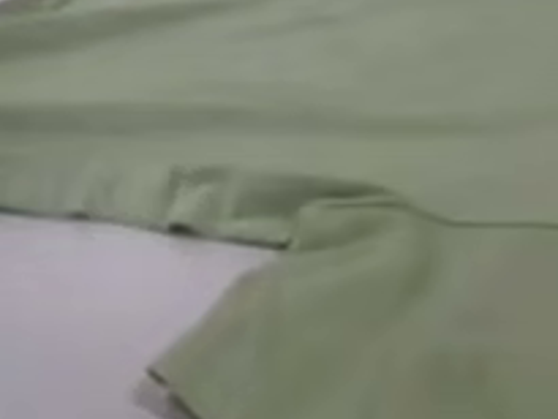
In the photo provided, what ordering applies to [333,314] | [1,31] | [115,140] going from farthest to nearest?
1. [1,31]
2. [115,140]
3. [333,314]

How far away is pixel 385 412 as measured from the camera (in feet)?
0.806

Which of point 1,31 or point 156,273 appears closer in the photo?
point 156,273

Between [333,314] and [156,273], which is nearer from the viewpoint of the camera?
[333,314]

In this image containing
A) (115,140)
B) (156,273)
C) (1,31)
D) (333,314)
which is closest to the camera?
(333,314)

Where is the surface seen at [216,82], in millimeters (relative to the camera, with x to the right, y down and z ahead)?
(-28, -62, 477)

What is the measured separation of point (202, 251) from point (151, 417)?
0.301 ft

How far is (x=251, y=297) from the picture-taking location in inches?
11.74

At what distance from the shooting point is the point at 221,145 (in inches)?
16.40

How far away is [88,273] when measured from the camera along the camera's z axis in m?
0.348

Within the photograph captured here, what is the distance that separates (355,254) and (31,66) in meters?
0.282

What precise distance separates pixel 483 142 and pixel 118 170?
0.152 meters

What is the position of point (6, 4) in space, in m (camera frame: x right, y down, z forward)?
(-0.161, -0.126, 0.636)

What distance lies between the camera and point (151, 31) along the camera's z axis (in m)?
0.566

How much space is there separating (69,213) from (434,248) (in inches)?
6.04

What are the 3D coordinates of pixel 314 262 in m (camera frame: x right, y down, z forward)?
(0.013, 0.018, 0.313)

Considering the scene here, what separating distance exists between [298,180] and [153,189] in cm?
5.8

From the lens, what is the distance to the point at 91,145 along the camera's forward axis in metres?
0.434

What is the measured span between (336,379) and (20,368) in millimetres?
101

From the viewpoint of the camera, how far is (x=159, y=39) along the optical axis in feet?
1.823

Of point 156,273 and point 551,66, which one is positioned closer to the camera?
point 156,273

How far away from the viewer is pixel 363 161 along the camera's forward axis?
0.382 m

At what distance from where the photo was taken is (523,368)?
0.820ft
